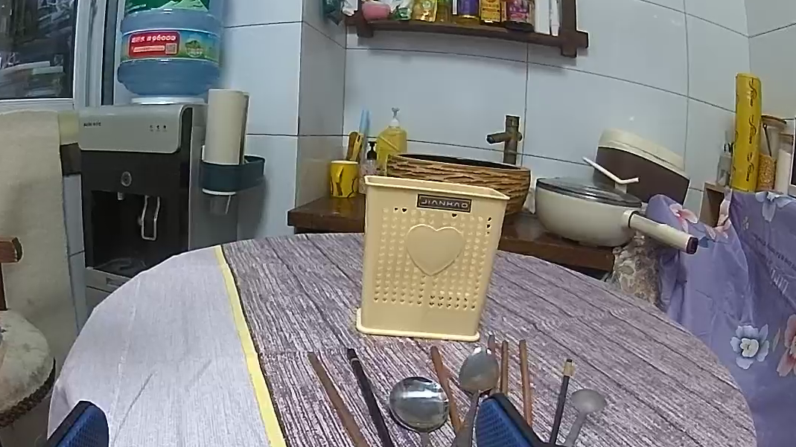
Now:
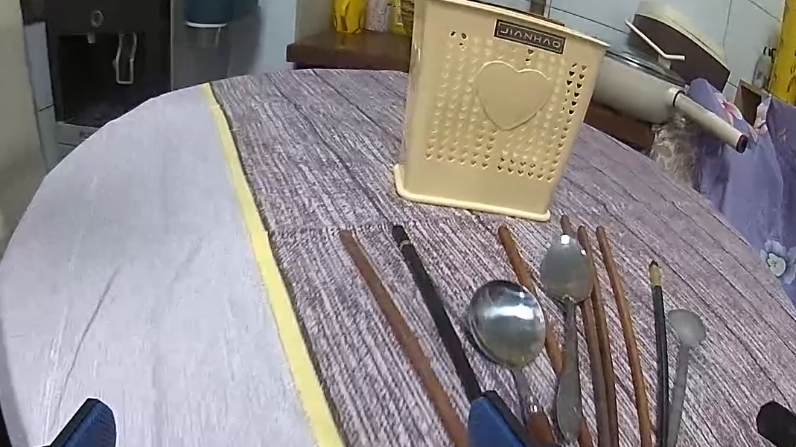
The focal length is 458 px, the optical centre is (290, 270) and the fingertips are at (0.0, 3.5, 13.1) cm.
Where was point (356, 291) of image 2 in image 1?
[315, 389]
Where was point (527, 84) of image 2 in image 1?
[444, 239]
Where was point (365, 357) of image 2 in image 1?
[315, 425]
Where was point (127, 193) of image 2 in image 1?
[157, 328]
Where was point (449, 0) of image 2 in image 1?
[381, 184]
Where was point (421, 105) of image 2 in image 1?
[368, 263]
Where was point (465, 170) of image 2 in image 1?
[405, 308]
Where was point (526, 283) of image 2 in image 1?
[443, 381]
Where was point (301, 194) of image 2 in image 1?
[284, 330]
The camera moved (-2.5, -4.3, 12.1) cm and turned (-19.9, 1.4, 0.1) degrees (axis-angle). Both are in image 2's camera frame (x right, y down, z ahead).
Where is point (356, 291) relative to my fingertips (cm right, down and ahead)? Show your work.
Same point in image 1: (315, 389)
Lens distortion: too large to triangulate
Depth by eye: about 24.7 cm
Right of the camera = (x - centre x) * depth / focal length = (356 - 290) * 24.7 / 458 = 3.6 cm
Down from the camera = (y - centre y) * depth / focal length = (291 - 270) * 24.7 / 458 = 1.1 cm
Offset = (right, down, depth) - fingertips = (3.6, 1.1, 24.7) - (0.0, 3.5, 13.1) = (3.6, -2.4, 11.6) cm
Between the fingers? no
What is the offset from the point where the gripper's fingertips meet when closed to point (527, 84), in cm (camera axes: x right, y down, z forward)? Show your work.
Same point in image 1: (444, 239)
Lens distortion: too large to triangulate
Depth by eye: about 26.2 cm
Right of the camera: about 16.1 cm
Down from the camera: about -12.7 cm
Offset = (right, down, depth) - fingertips = (16.1, -12.7, 26.2) - (0.0, 3.5, 13.1) = (16.1, -16.2, 13.1) cm
Between the fingers? no
